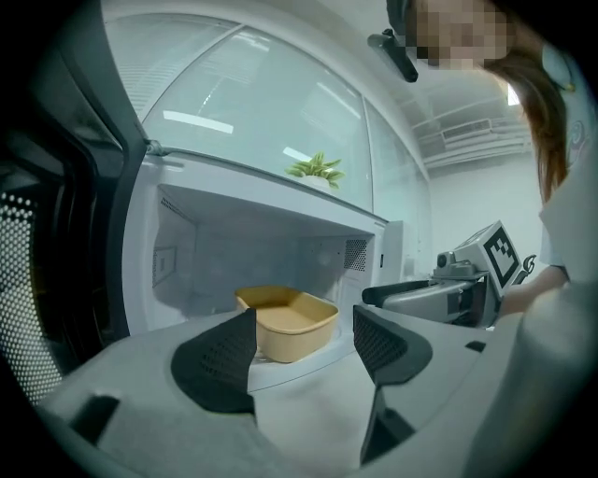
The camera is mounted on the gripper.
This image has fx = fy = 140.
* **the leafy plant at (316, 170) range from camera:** 0.208 m
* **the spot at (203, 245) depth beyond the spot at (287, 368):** 0.170 m
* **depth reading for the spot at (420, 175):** 1.707 m
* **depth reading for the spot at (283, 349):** 0.125 m
